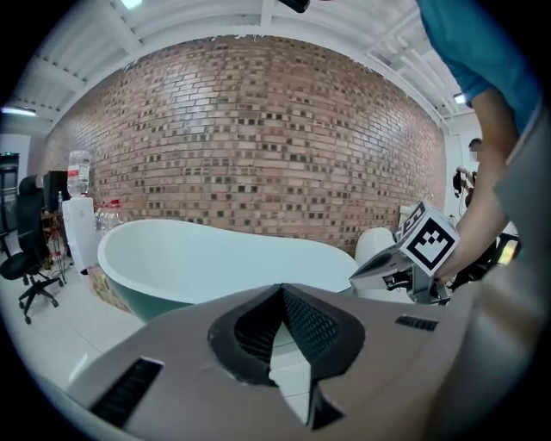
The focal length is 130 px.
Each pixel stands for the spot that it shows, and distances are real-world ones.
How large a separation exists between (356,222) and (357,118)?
983 mm

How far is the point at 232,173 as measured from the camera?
87.1 centimetres

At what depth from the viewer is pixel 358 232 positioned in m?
1.14

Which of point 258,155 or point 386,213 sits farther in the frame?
point 386,213

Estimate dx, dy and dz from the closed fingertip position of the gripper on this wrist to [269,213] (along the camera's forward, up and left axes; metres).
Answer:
(0.854, 0.069, 0.078)

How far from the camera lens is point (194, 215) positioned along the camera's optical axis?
2.879ft

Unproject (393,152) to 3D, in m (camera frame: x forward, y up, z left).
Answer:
(1.056, 0.678, -1.252)

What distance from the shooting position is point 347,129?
0.93 metres

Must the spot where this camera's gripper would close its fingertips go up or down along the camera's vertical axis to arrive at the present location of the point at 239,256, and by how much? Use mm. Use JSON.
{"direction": "down", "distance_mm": 234}

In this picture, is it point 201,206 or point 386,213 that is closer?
point 201,206

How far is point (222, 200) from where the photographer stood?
2.930 feet

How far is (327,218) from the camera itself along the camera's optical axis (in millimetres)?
1052

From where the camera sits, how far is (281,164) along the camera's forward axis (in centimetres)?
91.1

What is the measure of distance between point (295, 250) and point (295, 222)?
217 millimetres

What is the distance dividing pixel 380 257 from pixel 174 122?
138.5cm

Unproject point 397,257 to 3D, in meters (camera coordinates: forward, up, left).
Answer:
(0.172, -0.072, -0.204)

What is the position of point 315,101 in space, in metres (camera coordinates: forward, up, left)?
(0.848, 0.940, -0.305)

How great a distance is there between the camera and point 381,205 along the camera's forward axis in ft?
3.73

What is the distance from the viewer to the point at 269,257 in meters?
0.90

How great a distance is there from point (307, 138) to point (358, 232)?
971 millimetres

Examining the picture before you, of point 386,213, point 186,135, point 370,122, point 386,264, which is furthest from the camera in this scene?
point 386,213

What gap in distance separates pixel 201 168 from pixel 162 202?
430 mm

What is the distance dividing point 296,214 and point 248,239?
40.9 cm

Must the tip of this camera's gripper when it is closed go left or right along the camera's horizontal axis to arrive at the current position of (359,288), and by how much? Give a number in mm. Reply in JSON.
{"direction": "right", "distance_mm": 142}

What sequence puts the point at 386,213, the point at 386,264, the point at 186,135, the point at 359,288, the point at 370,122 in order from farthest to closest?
the point at 386,213
the point at 370,122
the point at 186,135
the point at 359,288
the point at 386,264

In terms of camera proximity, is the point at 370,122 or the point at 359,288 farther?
the point at 370,122

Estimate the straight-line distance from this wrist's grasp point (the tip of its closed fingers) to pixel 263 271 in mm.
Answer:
850
